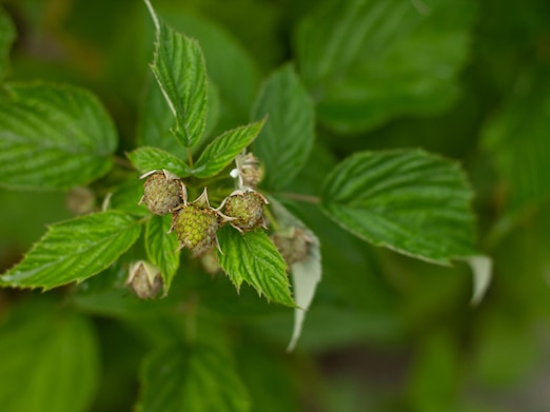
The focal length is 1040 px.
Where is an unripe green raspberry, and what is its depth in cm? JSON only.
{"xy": [196, 228], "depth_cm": 26.4}
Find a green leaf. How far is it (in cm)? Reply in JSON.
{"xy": [31, 137], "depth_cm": 32.4}
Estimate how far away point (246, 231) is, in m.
0.276
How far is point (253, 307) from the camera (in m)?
0.332
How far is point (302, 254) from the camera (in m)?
0.299
